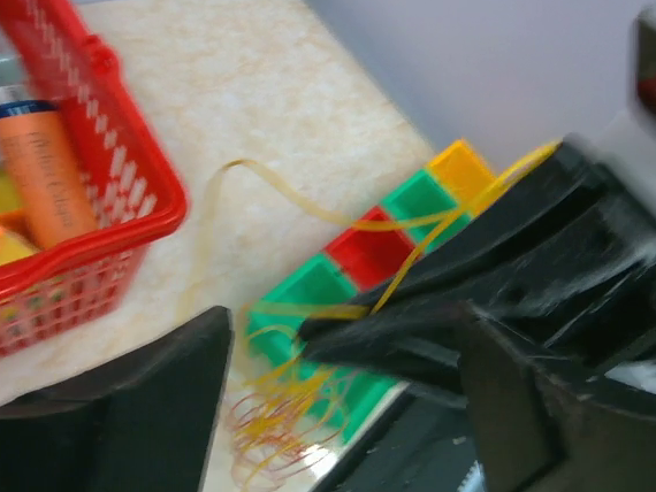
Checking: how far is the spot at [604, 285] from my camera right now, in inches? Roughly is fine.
6
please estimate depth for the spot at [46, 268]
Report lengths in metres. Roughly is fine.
0.25
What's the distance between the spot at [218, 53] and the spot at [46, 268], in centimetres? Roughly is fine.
57
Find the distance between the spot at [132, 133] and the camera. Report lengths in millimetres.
317
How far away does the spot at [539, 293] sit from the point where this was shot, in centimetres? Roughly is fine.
14
